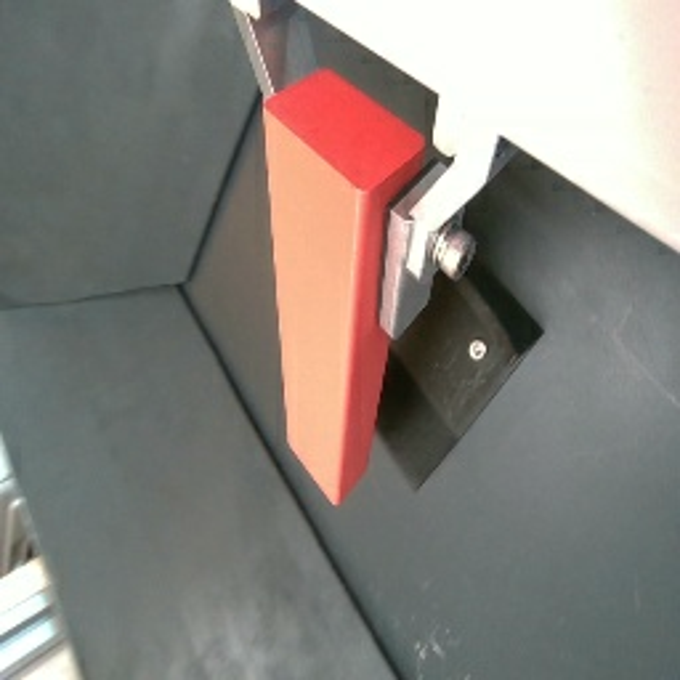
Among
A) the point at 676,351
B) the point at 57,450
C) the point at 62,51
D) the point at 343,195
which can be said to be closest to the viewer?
the point at 343,195

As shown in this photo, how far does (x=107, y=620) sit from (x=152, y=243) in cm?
26.5

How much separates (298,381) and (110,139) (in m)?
0.311

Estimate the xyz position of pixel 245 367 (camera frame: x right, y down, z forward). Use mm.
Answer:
(-86, 21, 411)

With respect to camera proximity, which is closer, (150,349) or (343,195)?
(343,195)

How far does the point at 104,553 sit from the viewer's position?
1.205 feet

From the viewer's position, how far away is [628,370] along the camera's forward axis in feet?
0.756

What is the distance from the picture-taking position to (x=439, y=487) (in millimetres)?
303

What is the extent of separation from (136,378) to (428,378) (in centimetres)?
29.8

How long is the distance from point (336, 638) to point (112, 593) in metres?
0.195

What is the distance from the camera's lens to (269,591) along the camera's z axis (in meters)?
0.353

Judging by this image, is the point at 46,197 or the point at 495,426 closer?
the point at 495,426

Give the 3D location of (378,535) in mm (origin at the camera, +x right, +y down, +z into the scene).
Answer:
(38, 120, 338)

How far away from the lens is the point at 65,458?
15.58 inches

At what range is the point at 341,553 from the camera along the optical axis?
14.26 inches

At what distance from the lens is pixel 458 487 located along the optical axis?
0.966 feet

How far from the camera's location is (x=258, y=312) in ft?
1.290

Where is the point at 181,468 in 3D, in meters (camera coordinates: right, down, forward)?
(-0.142, 0.092, 0.390)

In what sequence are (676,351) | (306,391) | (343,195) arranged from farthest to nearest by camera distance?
1. (676,351)
2. (306,391)
3. (343,195)

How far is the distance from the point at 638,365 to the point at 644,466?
43mm

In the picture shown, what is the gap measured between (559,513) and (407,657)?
0.513ft

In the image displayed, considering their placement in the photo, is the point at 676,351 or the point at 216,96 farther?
the point at 216,96

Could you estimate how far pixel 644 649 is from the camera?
0.238 metres
